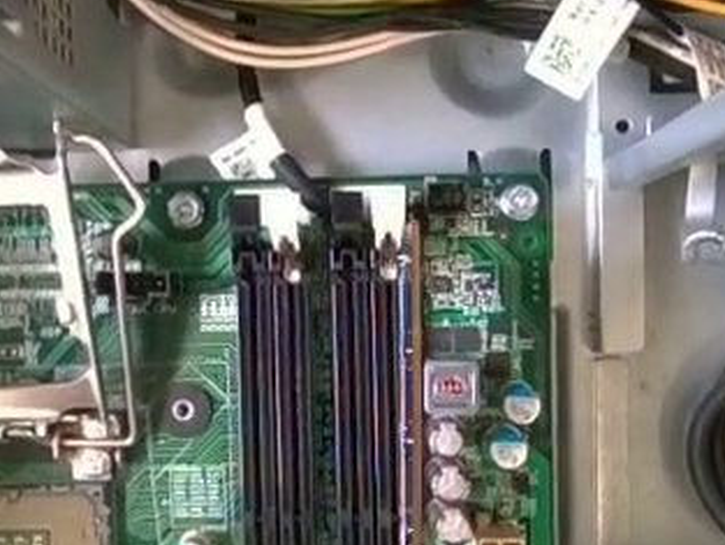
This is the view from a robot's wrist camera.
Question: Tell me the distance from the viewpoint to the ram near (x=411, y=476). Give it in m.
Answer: 0.188

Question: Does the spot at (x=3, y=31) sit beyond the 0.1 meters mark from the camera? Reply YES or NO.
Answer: YES.

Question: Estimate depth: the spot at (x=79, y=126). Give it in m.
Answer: 0.180

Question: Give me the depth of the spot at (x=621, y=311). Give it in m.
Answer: 0.203

